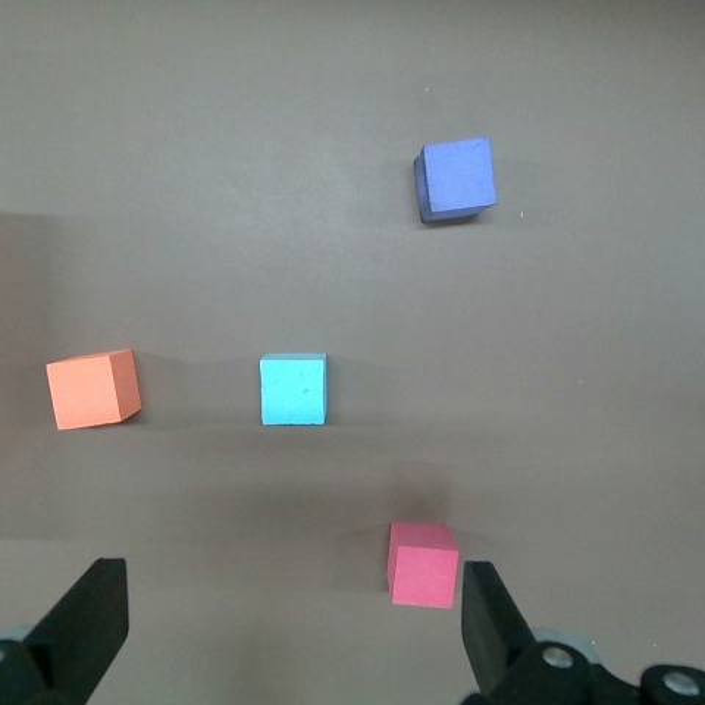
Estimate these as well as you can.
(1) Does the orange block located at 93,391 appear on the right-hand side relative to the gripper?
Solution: no
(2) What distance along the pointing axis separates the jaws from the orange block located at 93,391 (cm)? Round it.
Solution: Estimated 36 centimetres.
